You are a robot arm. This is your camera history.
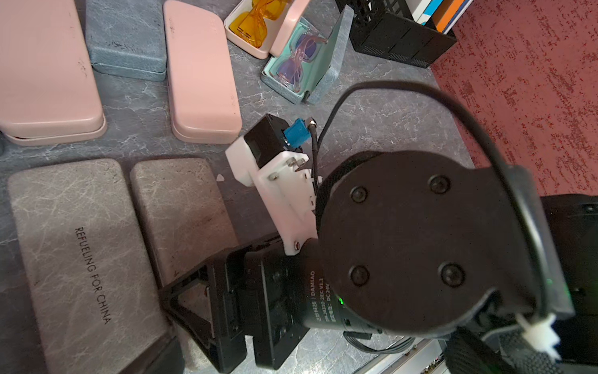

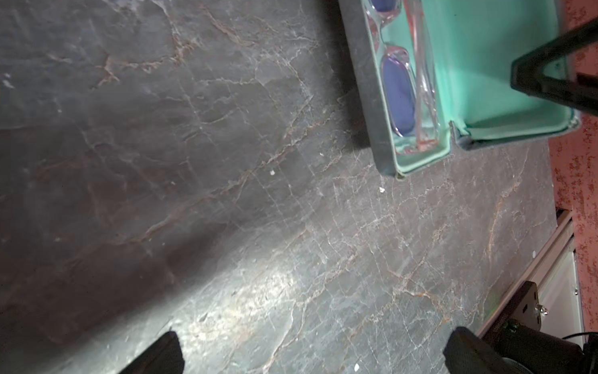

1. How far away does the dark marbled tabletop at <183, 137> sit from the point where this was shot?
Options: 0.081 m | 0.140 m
0.140 m
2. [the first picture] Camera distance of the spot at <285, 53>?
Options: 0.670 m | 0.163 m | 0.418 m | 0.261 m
0.418 m
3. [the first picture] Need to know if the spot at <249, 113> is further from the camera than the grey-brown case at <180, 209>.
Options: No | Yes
Yes
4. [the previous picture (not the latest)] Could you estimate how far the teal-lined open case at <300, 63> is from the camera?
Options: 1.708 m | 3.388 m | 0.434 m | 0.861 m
0.434 m
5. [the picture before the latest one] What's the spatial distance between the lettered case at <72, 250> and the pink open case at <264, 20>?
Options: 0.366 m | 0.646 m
0.366 m
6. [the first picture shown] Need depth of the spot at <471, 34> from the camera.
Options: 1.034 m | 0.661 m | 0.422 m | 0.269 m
0.661 m
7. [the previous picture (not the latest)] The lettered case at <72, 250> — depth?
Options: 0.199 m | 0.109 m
0.199 m
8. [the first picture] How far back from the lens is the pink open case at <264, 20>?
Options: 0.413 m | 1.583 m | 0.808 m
0.413 m
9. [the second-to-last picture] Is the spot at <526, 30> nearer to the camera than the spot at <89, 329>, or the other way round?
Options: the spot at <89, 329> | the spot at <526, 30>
the spot at <89, 329>
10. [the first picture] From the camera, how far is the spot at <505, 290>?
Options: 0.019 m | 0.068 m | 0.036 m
0.068 m
